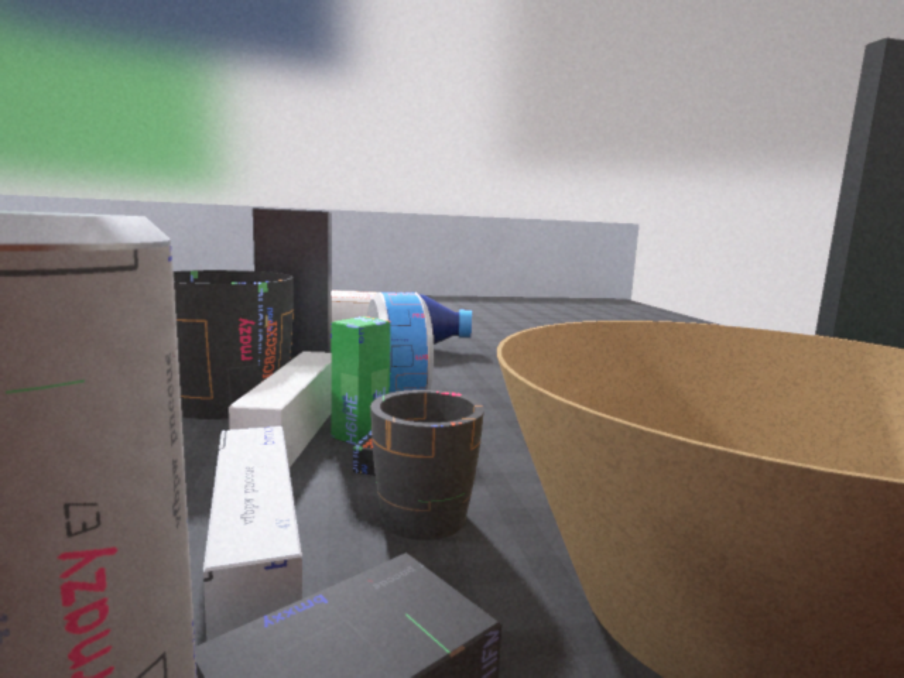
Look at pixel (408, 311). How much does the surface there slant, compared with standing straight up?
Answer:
53°
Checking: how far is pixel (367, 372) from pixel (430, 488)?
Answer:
120mm
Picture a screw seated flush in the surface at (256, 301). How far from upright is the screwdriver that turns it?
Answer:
89°
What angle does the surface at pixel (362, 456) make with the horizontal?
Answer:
89°
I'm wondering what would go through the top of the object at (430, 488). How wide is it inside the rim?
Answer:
43mm
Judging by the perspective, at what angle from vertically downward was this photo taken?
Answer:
78°
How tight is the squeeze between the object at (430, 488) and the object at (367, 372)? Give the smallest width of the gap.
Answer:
66mm
